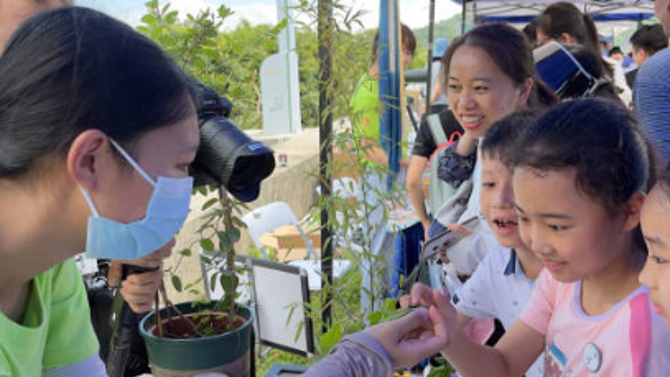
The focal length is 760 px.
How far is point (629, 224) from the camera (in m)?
0.920
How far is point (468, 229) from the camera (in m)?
1.423
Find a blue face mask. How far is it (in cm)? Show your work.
Location: (144, 229)
Endpoints: (86, 255), (193, 181)
Size in the image = √((193 - 86)² + (255 - 181)²) = 130 px
Real size ≈ 15.4 cm
Distance from the camera = focal length · real size / size in the image = 760 · 15.4 / 130 = 90.0 cm
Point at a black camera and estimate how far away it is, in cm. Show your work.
Location: (227, 148)
Endpoints: (190, 79), (254, 200)
Size in the image = √((254 - 190)² + (200 - 79)²) = 137 px
Real size ≈ 18.2 cm
Distance from the camera = focal length · real size / size in the image = 760 · 18.2 / 137 = 101.0 cm
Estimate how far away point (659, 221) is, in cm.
80.5
